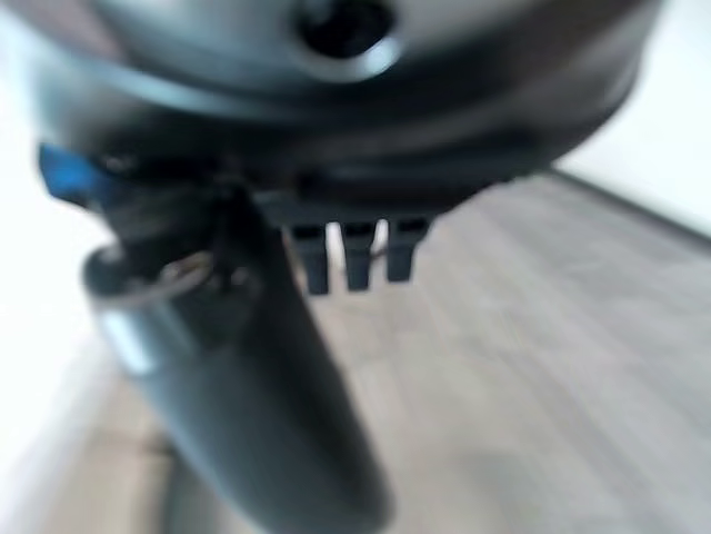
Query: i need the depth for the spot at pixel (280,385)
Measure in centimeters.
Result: 6.7 centimeters from the camera.
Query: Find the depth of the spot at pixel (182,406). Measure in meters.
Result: About 0.062 meters.
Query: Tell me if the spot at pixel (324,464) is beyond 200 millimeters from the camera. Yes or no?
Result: No
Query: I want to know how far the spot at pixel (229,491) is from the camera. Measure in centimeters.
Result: 7.4 centimeters from the camera.
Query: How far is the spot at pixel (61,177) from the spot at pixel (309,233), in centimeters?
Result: It comes to 6.5 centimeters.
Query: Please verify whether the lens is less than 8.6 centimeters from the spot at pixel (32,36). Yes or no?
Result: Yes
